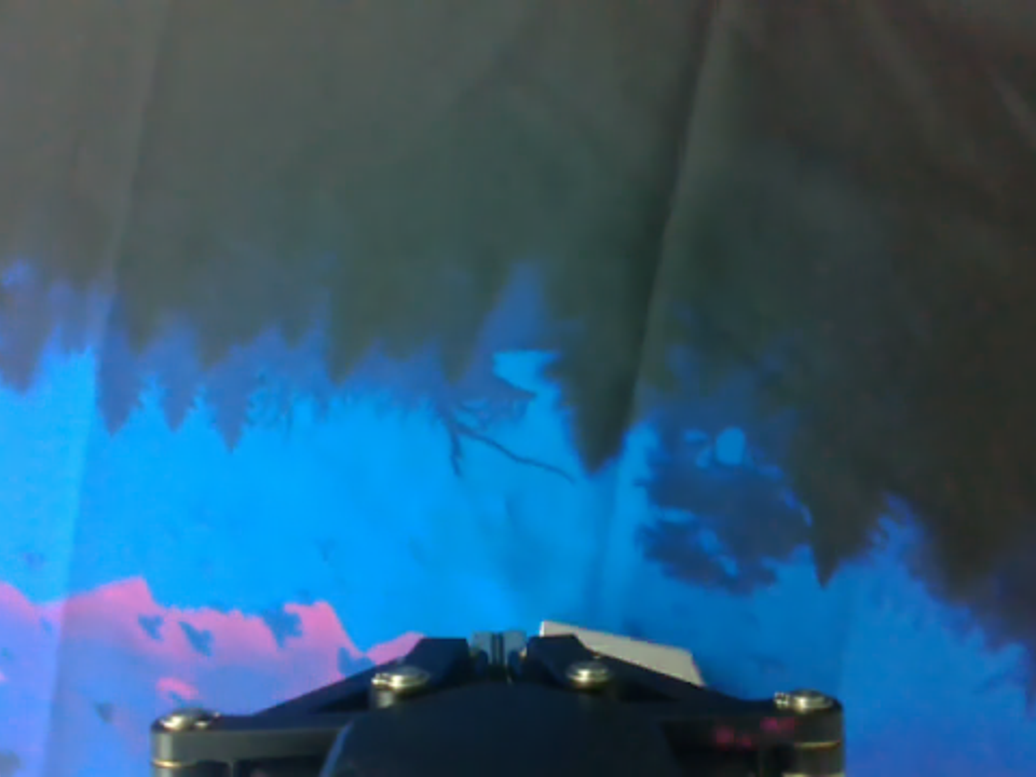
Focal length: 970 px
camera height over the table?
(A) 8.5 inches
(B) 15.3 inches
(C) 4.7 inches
(B) 15.3 inches
